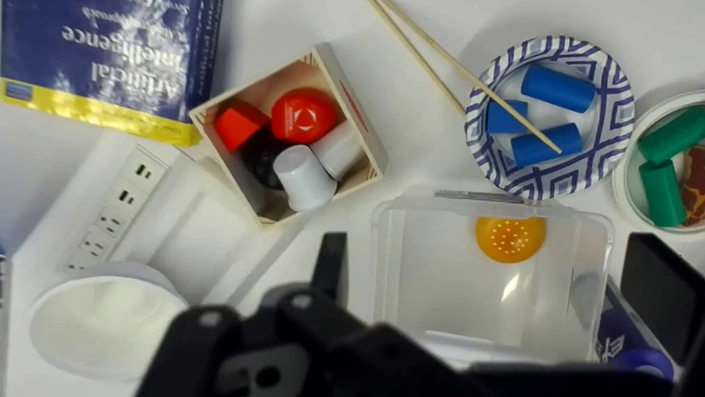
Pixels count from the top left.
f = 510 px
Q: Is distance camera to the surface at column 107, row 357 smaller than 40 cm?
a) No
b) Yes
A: a
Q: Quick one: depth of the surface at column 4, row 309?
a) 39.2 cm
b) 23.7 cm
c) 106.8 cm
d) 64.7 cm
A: d
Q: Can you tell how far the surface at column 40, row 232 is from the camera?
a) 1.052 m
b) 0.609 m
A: b
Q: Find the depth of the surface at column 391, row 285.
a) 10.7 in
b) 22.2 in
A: b
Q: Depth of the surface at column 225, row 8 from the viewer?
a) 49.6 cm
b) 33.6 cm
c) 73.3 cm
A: a
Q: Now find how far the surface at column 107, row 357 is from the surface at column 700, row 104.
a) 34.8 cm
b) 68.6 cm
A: b
